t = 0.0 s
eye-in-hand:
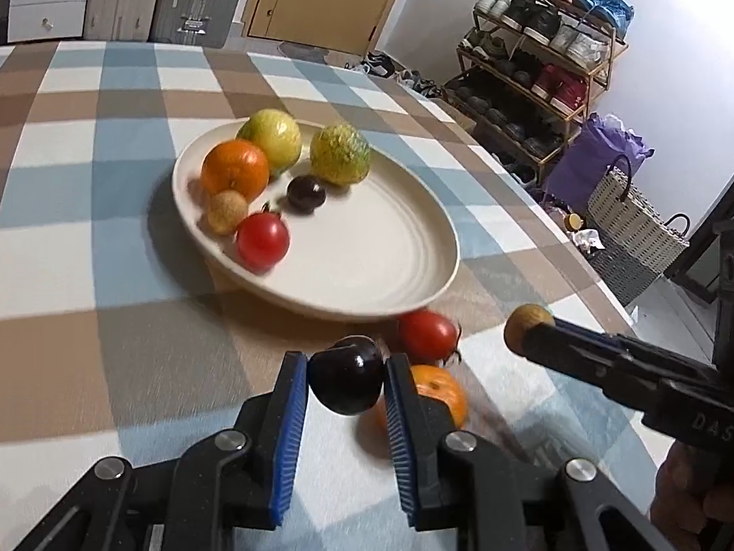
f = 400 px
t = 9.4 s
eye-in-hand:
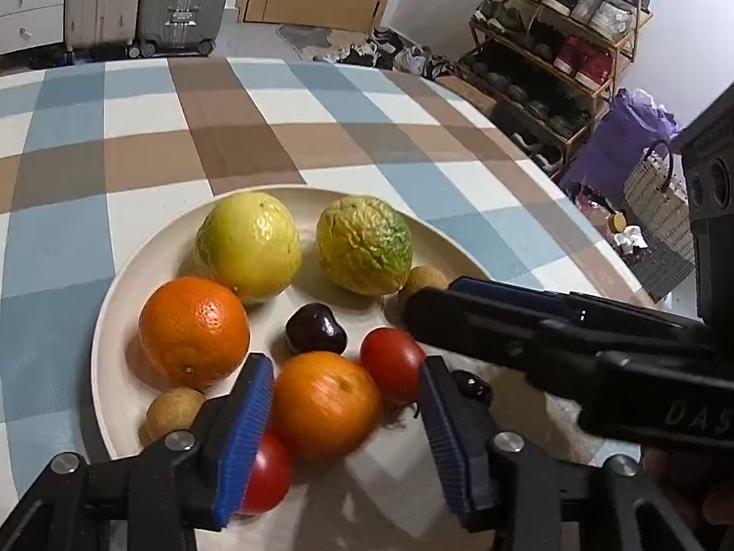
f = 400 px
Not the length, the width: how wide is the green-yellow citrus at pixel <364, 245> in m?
0.045 m.

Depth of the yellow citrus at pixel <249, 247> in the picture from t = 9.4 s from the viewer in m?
0.154 m.

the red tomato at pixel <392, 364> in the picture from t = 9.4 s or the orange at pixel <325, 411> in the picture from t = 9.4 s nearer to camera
The orange.

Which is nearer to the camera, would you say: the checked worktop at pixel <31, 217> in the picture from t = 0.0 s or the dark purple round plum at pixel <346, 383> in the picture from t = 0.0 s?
The dark purple round plum.

